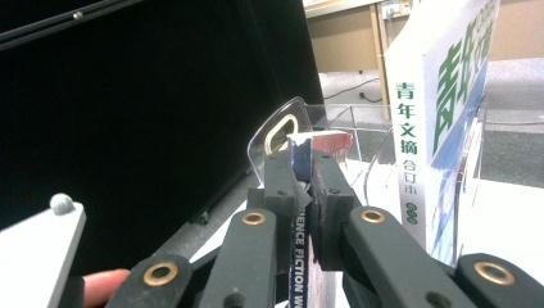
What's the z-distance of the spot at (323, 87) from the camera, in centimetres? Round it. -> The camera is 247 cm from the spot at (323, 87).
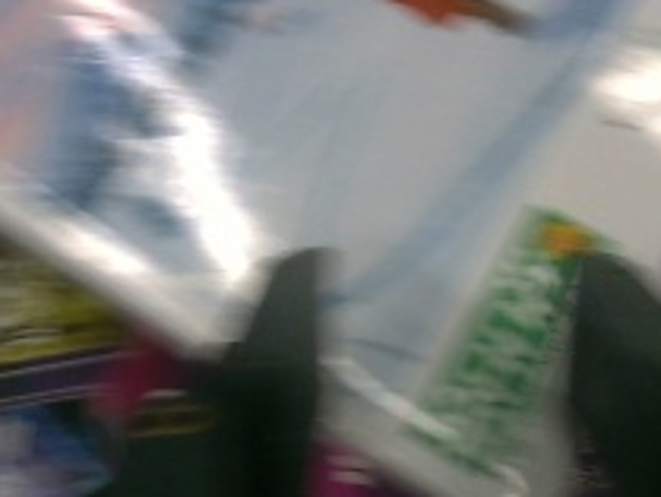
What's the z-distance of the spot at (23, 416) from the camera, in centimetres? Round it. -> The camera is 15 cm from the spot at (23, 416).
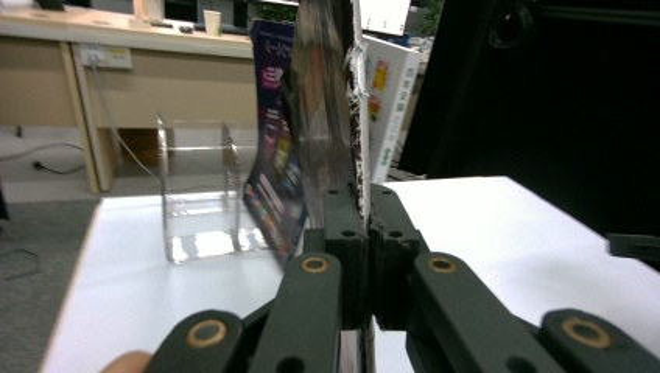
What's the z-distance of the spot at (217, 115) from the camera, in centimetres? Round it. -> The camera is 162 cm from the spot at (217, 115).
